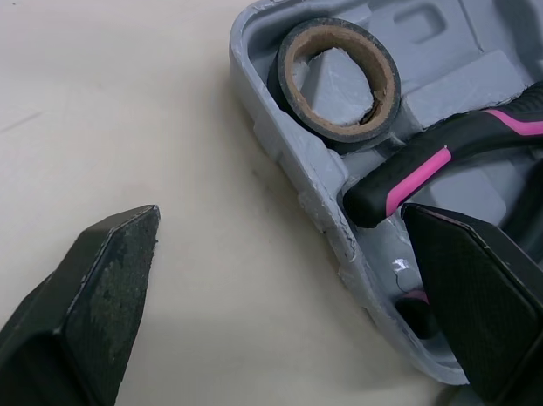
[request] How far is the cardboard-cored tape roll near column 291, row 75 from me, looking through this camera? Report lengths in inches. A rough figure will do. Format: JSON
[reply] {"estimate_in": 4}
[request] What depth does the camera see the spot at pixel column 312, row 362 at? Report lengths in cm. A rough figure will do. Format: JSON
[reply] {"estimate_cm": 10}
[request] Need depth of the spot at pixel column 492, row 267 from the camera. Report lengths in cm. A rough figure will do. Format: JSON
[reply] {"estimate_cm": 6}
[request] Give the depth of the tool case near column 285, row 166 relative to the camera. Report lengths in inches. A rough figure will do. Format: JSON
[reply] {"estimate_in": 4}
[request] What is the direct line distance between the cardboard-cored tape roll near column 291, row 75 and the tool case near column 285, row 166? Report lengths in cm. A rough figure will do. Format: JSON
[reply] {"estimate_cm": 3}
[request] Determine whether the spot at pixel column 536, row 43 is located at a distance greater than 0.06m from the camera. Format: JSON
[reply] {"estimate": true}
